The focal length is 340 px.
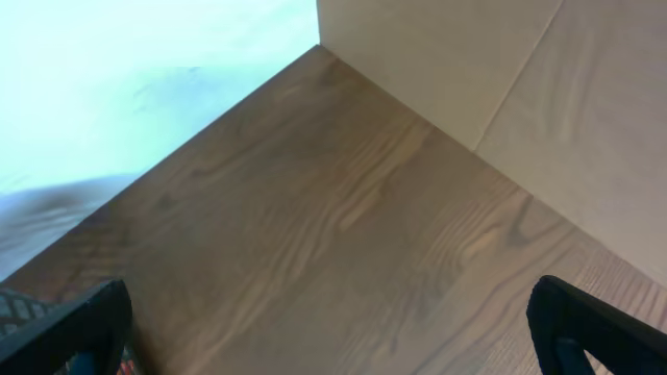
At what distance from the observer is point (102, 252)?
0.59 meters

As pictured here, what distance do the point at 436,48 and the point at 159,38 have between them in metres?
0.41

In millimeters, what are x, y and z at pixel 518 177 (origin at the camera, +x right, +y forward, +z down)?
(321, 574, -15)

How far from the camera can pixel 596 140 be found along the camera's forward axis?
42.5 centimetres

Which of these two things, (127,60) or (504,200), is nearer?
(127,60)

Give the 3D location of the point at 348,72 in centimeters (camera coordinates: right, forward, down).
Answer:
(3.9, 72.2, -24.3)

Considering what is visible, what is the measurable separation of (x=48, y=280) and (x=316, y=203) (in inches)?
18.70

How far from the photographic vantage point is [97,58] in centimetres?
45.2

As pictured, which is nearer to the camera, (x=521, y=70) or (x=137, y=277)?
(x=521, y=70)

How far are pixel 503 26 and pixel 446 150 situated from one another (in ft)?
0.82

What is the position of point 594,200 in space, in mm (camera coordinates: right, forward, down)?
(387, 490, 21)

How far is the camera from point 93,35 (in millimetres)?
430

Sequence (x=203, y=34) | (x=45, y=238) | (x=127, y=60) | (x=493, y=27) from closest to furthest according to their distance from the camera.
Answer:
(x=493, y=27) → (x=127, y=60) → (x=203, y=34) → (x=45, y=238)

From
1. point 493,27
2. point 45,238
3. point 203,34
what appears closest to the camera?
point 493,27

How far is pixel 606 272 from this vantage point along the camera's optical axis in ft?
1.70

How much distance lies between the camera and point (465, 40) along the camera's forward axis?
46.8cm

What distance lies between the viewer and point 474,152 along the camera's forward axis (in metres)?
0.62

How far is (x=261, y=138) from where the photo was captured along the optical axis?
66.5 centimetres

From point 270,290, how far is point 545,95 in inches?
18.99

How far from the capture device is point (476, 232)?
557mm

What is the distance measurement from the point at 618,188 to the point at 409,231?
0.29m

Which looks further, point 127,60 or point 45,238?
point 45,238

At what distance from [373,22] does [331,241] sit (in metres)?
0.38
